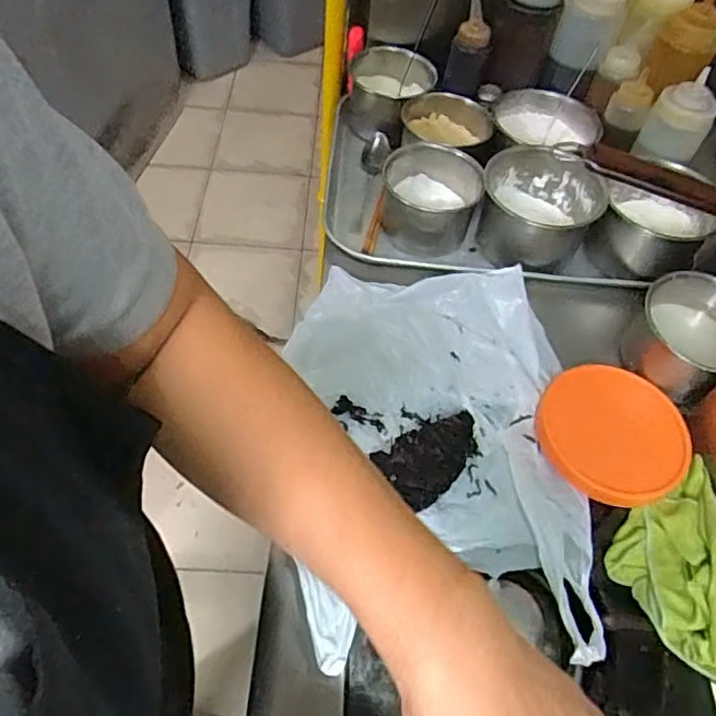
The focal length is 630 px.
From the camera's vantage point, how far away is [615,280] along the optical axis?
717 millimetres

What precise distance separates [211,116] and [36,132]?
187.2 cm

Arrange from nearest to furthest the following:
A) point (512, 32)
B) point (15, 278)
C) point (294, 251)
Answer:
point (15, 278) < point (512, 32) < point (294, 251)

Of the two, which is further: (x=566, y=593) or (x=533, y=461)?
(x=533, y=461)

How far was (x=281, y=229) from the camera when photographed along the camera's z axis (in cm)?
174.8

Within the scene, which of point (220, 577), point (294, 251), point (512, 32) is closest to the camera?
point (512, 32)

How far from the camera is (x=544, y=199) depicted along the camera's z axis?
0.77 m

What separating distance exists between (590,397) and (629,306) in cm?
17.2

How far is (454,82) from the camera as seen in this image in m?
0.85

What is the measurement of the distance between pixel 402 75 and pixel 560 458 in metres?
0.57

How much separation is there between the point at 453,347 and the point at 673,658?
0.33m

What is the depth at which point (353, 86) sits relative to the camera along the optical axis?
0.81 meters

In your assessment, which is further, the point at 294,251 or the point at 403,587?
the point at 294,251

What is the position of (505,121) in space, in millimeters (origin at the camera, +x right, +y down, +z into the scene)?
(197, -315, 815)

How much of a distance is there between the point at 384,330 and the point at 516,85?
414 mm

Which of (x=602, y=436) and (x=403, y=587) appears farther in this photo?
(x=602, y=436)

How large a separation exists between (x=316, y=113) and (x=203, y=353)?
1758mm

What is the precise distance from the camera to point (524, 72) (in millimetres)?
793

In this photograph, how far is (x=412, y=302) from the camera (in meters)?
0.68

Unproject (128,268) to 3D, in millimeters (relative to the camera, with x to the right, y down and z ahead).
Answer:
(-101, -40, 272)

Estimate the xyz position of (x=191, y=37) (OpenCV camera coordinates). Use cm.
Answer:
(-50.3, -97.0, 182.7)

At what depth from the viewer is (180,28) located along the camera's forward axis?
1807 millimetres

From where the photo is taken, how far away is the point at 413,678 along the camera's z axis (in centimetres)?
28.1
